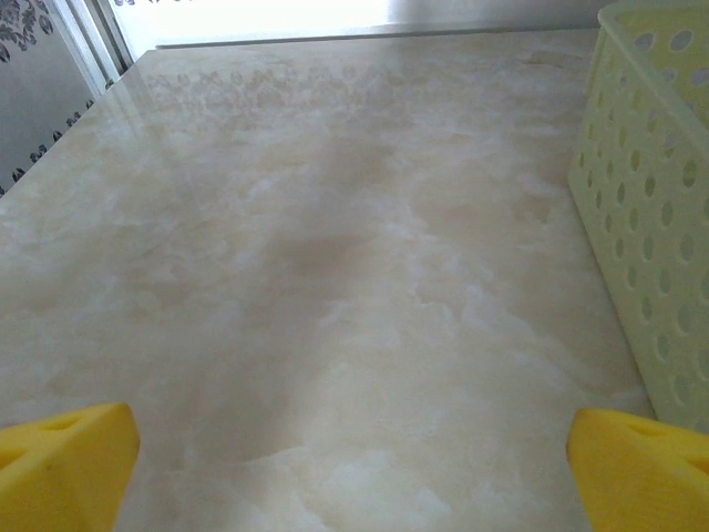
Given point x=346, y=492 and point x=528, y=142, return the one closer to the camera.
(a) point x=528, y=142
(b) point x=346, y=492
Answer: b
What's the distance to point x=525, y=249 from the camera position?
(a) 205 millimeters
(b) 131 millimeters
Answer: a
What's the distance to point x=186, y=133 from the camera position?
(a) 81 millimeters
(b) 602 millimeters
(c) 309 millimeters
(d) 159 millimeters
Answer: c
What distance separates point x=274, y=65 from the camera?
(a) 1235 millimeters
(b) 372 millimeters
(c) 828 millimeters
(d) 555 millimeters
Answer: b
